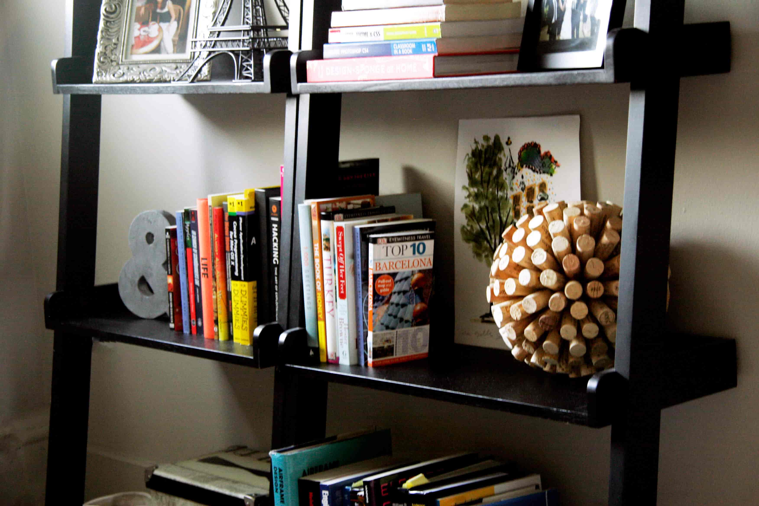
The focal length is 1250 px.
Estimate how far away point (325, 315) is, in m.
1.85
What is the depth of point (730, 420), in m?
1.74
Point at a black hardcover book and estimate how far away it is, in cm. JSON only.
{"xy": [263, 253], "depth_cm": 198.8}
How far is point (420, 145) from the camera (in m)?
2.01
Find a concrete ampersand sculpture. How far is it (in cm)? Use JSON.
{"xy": [146, 265], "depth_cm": 218.7}
